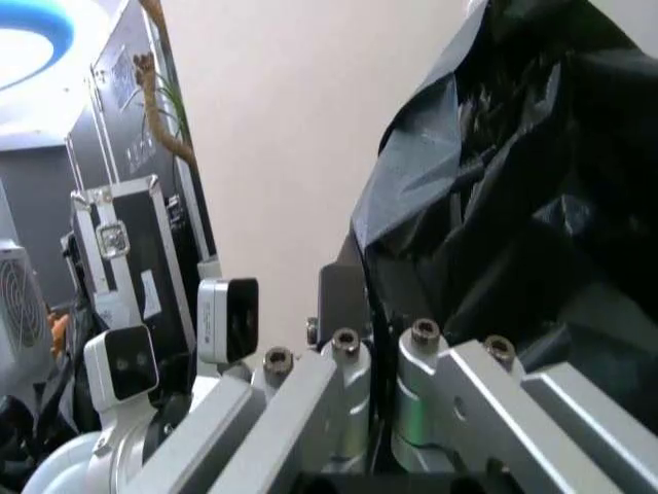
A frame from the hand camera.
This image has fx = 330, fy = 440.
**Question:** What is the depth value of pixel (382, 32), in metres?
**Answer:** 0.397m

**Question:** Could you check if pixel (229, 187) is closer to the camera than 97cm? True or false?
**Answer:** true

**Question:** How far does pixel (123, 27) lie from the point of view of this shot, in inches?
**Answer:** 53.6in

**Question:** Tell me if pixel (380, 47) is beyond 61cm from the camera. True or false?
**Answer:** false

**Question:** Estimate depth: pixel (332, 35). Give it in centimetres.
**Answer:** 44.2cm

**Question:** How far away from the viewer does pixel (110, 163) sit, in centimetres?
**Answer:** 179.2cm

